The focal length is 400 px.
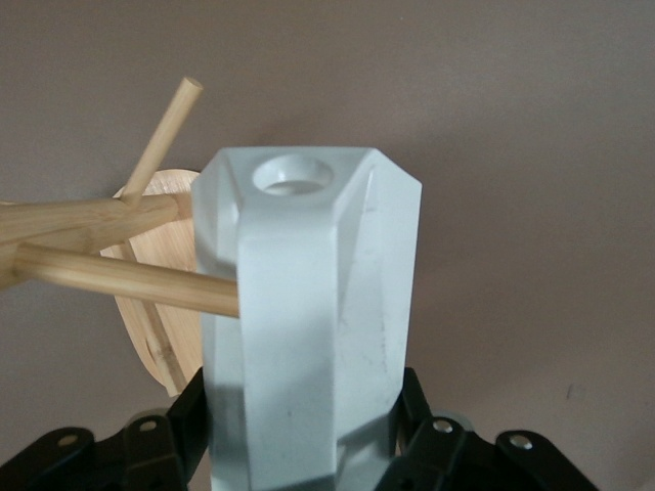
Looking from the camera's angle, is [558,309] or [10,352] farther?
[558,309]

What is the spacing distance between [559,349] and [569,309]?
49 mm

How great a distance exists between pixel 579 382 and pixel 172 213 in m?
0.495

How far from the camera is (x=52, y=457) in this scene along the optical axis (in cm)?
9.6

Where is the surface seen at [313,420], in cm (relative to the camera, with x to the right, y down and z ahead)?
(-0.4, 4.2, 9.7)

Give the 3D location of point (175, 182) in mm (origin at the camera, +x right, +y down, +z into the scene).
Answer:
(-135, -59, 344)

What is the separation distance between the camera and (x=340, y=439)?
116 mm

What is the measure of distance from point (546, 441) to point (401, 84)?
1.137ft

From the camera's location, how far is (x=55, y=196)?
0.335 metres

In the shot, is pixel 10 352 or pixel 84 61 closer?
pixel 84 61

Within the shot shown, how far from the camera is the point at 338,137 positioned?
376 mm

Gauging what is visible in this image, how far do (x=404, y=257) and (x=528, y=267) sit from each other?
1.234 feet

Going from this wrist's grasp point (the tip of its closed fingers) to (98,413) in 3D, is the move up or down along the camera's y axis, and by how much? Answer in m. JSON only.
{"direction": "down", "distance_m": 0.092}

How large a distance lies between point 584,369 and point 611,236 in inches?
6.38

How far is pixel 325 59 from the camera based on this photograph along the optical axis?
36.2 centimetres

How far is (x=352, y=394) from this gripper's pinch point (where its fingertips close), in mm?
56

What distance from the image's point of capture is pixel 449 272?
1.377 feet

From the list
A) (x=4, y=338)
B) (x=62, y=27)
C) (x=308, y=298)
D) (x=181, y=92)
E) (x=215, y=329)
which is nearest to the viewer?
(x=308, y=298)

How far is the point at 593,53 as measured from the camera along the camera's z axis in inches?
16.33

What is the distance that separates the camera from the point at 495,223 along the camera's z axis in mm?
422

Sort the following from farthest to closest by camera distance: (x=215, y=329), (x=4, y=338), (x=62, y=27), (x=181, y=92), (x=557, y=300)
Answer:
(x=557, y=300) > (x=4, y=338) > (x=62, y=27) > (x=181, y=92) > (x=215, y=329)

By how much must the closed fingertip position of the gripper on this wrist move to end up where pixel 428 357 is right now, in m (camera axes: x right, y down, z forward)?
(0.116, 0.055, 0.265)

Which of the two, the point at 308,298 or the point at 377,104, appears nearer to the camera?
the point at 308,298

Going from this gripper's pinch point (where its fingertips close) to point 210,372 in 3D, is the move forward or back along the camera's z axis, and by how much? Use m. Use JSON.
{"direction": "back", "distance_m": 0.047}

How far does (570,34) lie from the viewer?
0.406 m

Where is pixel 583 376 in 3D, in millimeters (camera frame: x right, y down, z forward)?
(306, 154, 475)

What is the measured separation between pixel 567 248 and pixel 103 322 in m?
0.486
